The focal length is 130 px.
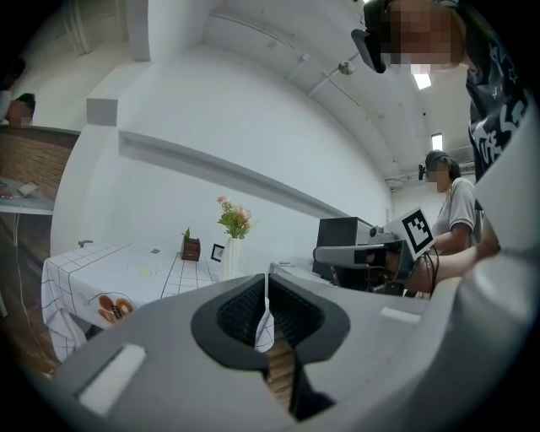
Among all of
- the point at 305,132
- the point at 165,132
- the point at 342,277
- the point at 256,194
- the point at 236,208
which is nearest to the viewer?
the point at 342,277

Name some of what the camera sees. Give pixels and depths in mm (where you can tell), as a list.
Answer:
- white vase (229, 258): 498 mm
- small brown plant pot (190, 248): 686 mm
- checked cloth (110, 270)

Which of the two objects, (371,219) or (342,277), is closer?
(342,277)

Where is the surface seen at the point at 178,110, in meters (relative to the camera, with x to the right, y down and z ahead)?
(-0.674, -0.797, 0.687)

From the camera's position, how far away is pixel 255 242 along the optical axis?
3.602ft

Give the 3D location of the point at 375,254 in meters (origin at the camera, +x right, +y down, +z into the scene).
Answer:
(0.152, 0.057, 0.144)

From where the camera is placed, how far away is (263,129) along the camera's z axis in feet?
3.34

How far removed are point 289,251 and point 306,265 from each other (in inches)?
10.91

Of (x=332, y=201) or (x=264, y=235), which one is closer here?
(x=264, y=235)

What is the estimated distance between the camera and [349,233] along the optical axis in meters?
0.78

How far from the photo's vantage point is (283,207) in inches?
49.08

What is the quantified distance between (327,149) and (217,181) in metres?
1.39

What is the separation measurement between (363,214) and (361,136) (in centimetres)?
144.0

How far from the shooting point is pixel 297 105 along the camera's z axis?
124.9cm

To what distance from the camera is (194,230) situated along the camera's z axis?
0.88 m

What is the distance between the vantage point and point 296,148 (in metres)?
1.18

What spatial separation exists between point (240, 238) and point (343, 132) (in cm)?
232.2

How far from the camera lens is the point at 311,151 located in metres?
1.28
